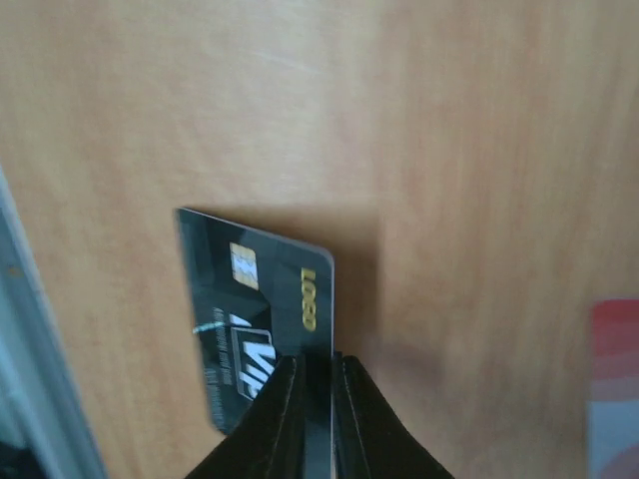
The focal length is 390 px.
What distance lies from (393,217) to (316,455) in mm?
71

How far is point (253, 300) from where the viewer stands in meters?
0.106

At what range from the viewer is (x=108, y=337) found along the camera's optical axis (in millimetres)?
148

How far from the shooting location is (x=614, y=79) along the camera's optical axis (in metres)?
0.066

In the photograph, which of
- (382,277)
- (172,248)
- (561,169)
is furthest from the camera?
(172,248)

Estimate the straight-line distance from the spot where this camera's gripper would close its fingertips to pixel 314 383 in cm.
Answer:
0.7

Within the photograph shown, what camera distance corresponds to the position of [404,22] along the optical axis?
7.4cm

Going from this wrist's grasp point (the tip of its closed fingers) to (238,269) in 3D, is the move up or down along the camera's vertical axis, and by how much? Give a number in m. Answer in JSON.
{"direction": "up", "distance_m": 0.025}

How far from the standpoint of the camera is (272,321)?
4.11 inches

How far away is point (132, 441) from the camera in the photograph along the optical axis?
172 mm

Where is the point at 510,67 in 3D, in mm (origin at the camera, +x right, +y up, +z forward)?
(35, 31, 71)

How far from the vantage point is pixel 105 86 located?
0.342 ft

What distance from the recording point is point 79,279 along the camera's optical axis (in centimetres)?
14.1

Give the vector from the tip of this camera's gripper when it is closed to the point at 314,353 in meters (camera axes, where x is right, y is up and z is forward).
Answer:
(-0.001, 0.004, 0.003)

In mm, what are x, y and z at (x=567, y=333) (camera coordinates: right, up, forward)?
(55, -21, 85)

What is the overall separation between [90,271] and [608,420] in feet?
0.515

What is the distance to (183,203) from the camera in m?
0.110

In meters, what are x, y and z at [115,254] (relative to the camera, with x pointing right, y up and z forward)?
(-0.066, -0.006, 0.128)

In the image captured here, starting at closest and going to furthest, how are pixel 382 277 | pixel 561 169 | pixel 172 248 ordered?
pixel 561 169, pixel 382 277, pixel 172 248

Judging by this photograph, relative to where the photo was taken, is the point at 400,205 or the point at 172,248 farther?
the point at 172,248

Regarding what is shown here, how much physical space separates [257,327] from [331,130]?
5.7cm

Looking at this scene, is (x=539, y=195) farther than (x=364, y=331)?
No

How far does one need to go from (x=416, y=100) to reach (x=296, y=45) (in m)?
0.028

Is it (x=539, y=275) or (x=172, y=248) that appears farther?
(x=172, y=248)

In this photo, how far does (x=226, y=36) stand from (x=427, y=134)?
5.0cm

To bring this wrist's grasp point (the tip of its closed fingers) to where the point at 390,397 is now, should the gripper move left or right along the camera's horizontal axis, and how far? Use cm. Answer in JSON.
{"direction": "right", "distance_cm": 2.0}

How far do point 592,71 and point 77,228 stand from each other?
0.145 meters
